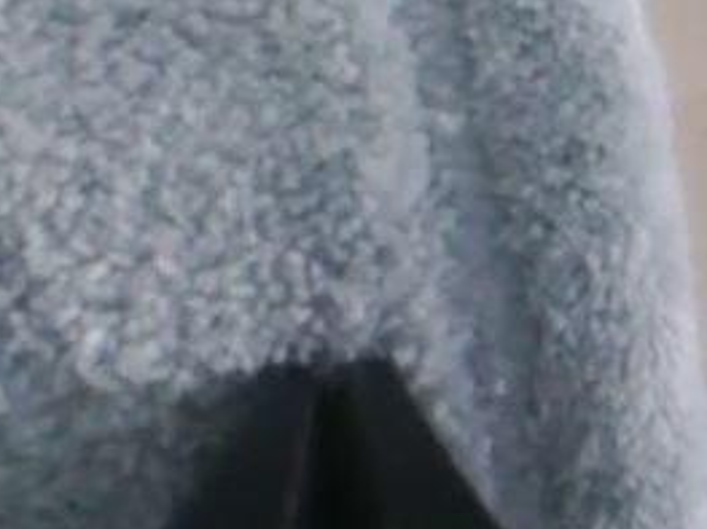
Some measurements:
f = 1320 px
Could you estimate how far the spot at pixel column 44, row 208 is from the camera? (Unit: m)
0.115
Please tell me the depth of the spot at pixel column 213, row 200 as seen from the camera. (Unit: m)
0.117
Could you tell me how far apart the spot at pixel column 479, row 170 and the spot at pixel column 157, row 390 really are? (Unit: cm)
3.5
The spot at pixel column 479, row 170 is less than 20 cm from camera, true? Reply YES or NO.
YES.
